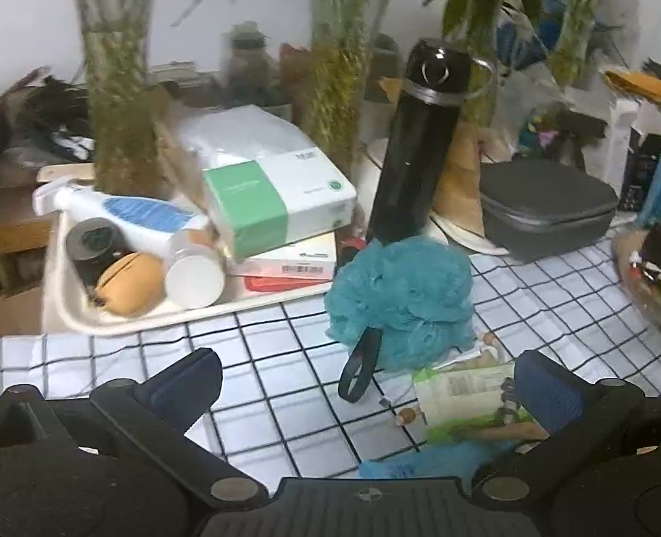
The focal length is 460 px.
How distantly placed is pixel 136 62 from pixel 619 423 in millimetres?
503

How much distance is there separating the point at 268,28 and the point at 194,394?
0.988m

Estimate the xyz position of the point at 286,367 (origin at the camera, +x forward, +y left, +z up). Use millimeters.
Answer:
(384, 38, -85)

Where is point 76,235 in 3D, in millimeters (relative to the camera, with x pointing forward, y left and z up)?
(404, 252, 29)

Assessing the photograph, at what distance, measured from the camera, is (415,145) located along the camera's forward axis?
1.420ft

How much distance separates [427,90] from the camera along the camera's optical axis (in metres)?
0.394

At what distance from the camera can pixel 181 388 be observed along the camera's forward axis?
0.113 metres

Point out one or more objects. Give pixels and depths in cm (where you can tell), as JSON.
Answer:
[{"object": "green-and-white soft pack", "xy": [466, 392], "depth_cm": 34.7}, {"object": "teal mesh bath pouf", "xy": [401, 298]}, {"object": "black flask", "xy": [421, 140], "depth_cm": 42.8}, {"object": "checked cloth", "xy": [274, 378], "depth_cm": 37.5}, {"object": "grey zip case", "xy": [546, 207], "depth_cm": 50.2}]

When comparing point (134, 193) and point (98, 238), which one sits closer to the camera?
point (98, 238)

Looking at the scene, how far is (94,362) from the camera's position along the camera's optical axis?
35.2 centimetres

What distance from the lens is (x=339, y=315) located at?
38.5cm

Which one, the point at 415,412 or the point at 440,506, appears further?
the point at 415,412

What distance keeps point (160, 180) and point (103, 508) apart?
1.631 feet

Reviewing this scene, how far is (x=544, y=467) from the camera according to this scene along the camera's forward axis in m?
0.064

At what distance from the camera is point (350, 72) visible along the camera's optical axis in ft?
1.630

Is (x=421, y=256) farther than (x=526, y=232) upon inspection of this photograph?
No

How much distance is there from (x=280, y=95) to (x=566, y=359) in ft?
2.206

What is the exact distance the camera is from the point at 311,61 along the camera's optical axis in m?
0.502
